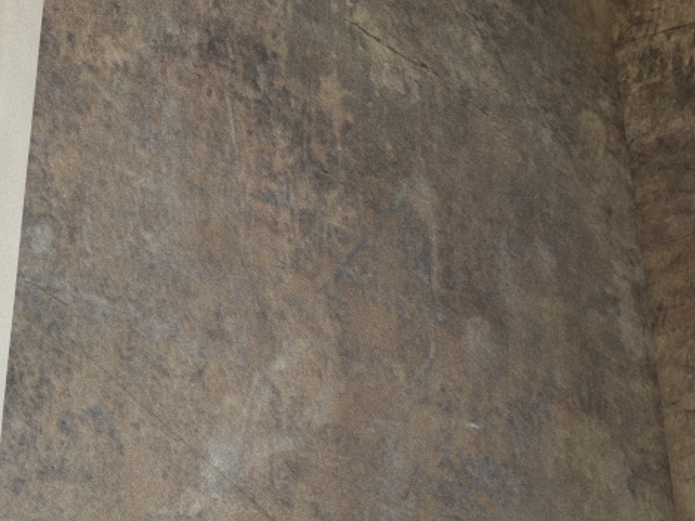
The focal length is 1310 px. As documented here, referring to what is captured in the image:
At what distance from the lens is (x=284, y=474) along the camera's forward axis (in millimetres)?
5173

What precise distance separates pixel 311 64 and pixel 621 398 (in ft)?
7.79

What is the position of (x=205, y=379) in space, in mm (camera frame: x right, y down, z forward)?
(-553, 454, 5130)

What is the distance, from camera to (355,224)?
624 cm

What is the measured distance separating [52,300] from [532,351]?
9.20 ft

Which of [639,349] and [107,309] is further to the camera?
[639,349]

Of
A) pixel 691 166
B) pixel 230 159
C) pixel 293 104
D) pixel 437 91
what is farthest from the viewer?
pixel 691 166

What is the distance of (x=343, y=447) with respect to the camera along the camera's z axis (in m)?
5.48

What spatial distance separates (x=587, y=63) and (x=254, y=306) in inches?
147

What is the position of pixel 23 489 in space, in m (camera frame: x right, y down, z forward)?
(-1.10, 0.75, 4.31)

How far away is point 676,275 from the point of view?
776cm

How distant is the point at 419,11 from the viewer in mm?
7459

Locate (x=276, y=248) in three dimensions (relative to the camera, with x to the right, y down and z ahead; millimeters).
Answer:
(-306, -49, 5785)

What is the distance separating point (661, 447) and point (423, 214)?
6.11ft

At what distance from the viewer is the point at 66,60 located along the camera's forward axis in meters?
5.46

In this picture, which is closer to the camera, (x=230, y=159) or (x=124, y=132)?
(x=124, y=132)

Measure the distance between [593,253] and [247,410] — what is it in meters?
3.00

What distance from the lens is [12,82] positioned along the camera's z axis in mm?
4991

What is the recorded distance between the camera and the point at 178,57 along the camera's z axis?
594cm

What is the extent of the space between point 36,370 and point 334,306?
5.42 feet

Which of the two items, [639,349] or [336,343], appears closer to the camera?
[336,343]

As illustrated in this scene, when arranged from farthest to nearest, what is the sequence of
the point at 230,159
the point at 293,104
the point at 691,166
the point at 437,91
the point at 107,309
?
1. the point at 691,166
2. the point at 437,91
3. the point at 293,104
4. the point at 230,159
5. the point at 107,309

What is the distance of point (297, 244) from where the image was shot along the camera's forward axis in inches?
232
